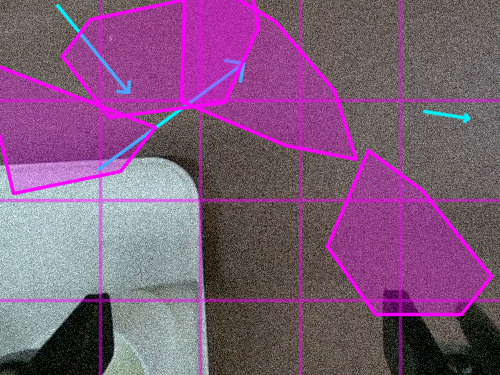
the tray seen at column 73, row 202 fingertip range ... 22.3 cm
